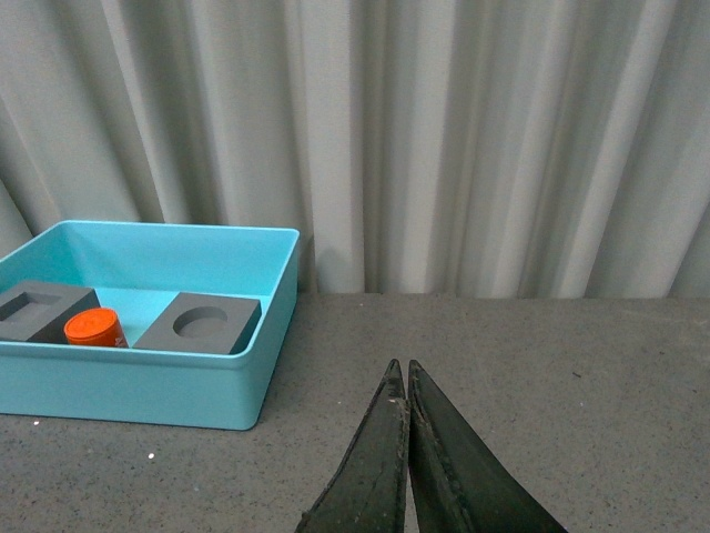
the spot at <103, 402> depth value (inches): 15.7
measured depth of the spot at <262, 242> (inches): 22.1
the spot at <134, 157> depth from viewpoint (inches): 21.7
